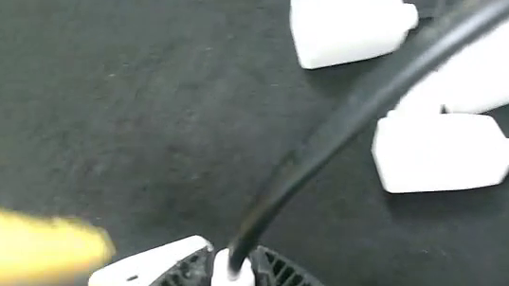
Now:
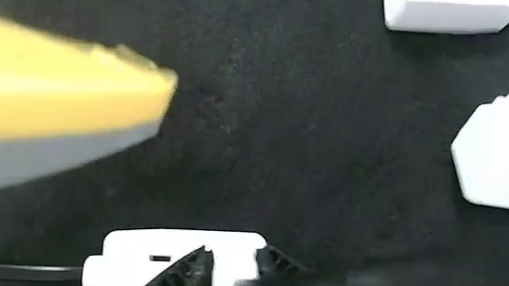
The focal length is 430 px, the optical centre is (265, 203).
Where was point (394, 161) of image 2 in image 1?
[328, 174]
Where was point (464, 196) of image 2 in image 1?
[385, 188]
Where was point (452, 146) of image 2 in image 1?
[371, 150]
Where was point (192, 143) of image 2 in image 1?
[171, 192]
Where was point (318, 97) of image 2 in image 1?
[260, 136]
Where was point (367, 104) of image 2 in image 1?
[300, 134]
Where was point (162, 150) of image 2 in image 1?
[149, 202]
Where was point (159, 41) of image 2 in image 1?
[132, 119]
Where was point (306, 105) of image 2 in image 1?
[253, 145]
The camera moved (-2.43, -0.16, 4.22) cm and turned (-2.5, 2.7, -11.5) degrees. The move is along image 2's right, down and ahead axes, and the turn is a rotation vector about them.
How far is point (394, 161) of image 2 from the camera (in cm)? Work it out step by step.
Same point in image 1: (328, 174)
Lens distortion: small
Corrected for the turn = (328, 174) rotated by (2.5, -2.7, 11.5) degrees = (314, 167)
Disparity in x = 314 − 394 = -80 px
Pixels from centre = 314 − 265 = 49 px
Depth = (focal length × move right − pixels from centre × move ahead) / disparity = (430 × (-2.43) − 49 × 4.22) / (-80) = (-1044.9 − 206.78) / (-80) = -1251.68 / (-80) = 15.6 cm
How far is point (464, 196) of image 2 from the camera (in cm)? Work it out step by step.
Same point in image 1: (385, 188)
Lens distortion: small
Corrected for the turn = (385, 188) rotated by (2.5, -2.7, 11.5) degrees = (366, 192)
Disparity in x = 366 − 464 = -98 px
Pixels from centre = 366 − 265 = 101 px
Depth = (focal length × move right − pixels from centre × move ahead) / disparity = (430 × (-2.43) − 101 × 4.22) / (-98) = (-1044.9 − 426.22) / (-98) = -1471.12 / (-98) = 15.0 cm
